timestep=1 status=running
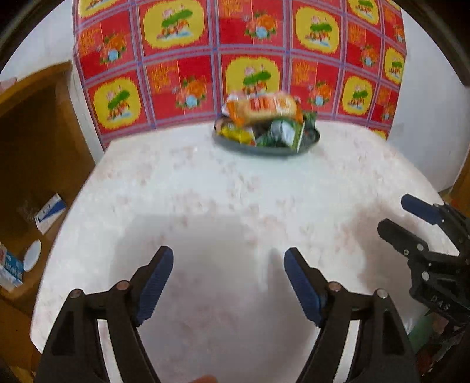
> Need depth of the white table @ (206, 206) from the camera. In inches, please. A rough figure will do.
The white table @ (206, 206) has a depth from the camera of 7 in.
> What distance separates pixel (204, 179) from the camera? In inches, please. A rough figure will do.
The scene depth at pixel (204, 179) is 8 in.
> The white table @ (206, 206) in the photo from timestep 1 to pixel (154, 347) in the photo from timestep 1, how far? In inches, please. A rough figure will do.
Pixel (154, 347) in the photo from timestep 1 lies at a distance from the white table @ (206, 206) in the photo from timestep 1 of about 5 in.
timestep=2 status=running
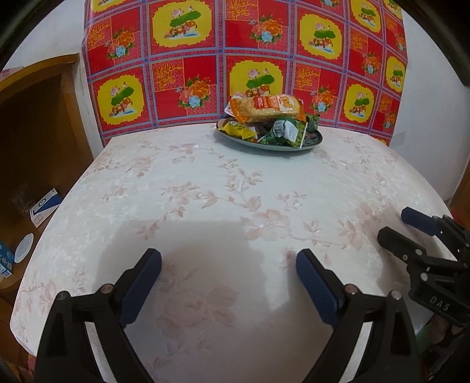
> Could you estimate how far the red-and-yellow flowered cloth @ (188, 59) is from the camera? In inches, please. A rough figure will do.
The depth of the red-and-yellow flowered cloth @ (188, 59) is 10 in.
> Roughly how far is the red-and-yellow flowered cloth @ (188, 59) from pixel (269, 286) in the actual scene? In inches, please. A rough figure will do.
The segment joining the red-and-yellow flowered cloth @ (188, 59) and pixel (269, 286) has a length of 15 in.
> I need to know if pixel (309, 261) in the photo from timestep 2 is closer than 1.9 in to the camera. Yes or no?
No
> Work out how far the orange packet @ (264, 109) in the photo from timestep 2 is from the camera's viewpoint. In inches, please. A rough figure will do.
The range from the camera to the orange packet @ (264, 109) in the photo from timestep 2 is 8 in.
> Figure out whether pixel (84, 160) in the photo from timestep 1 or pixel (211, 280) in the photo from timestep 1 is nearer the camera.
In the depth comparison of pixel (211, 280) in the photo from timestep 1 and pixel (84, 160) in the photo from timestep 1, the closer one is pixel (211, 280) in the photo from timestep 1.
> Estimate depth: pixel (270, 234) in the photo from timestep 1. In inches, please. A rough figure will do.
In camera coordinates, pixel (270, 234) in the photo from timestep 1 has a depth of 6 in.
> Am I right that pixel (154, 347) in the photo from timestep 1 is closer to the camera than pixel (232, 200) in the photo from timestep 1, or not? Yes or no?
Yes
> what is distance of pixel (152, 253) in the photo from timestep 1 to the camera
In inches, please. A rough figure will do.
Seen from the camera, pixel (152, 253) in the photo from timestep 1 lies at a depth of 5 in.
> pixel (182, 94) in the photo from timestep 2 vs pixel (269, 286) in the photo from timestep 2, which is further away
Of pixel (182, 94) in the photo from timestep 2 and pixel (269, 286) in the photo from timestep 2, the more distant from the viewpoint is pixel (182, 94) in the photo from timestep 2.
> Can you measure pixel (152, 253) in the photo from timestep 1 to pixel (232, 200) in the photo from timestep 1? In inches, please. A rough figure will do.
The vector from pixel (152, 253) in the photo from timestep 1 to pixel (232, 200) in the photo from timestep 1 has a length of 4 in.
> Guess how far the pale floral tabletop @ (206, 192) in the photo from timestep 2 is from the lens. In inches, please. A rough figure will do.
Along the camera's viewing axis, the pale floral tabletop @ (206, 192) in the photo from timestep 2 is 7 in out.
